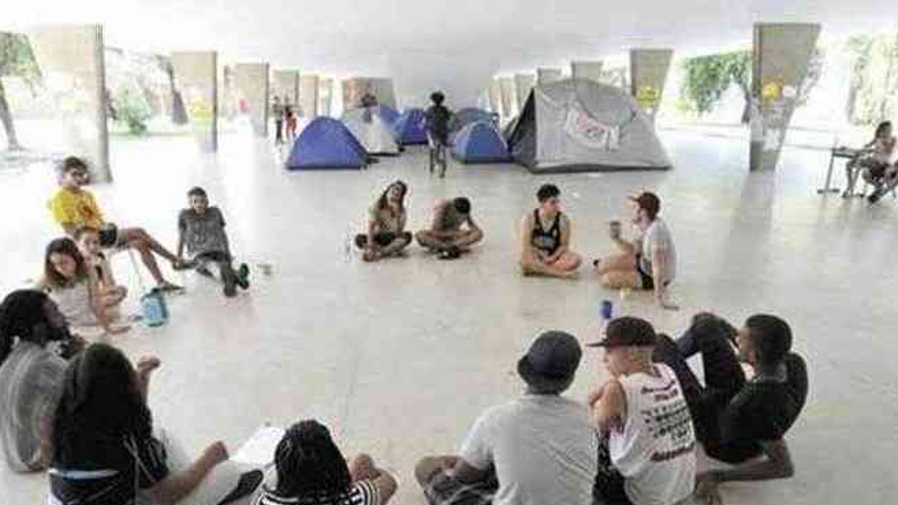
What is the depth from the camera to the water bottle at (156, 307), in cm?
452.3
